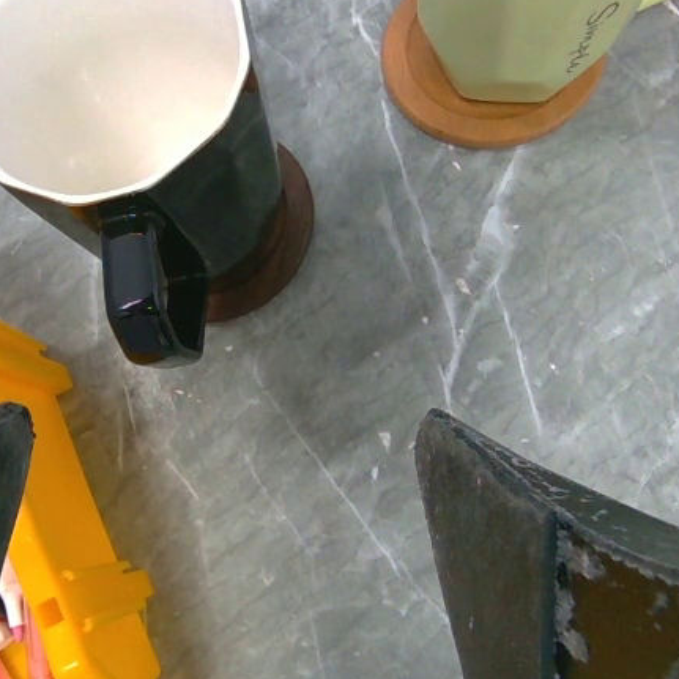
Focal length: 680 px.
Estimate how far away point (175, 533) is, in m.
0.264
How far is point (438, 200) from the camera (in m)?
0.277
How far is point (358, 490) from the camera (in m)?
0.255
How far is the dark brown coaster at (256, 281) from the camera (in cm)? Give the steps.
True span ≈ 6.9 cm
Edge pixels: (234, 319), (304, 173)
Span in the image = sqrt((304 - 234)^2 + (319 - 173)^2) = 162 px
Distance from the camera = focal length * true span / span in the image = 680 * 6.9 / 162 = 29.0 cm
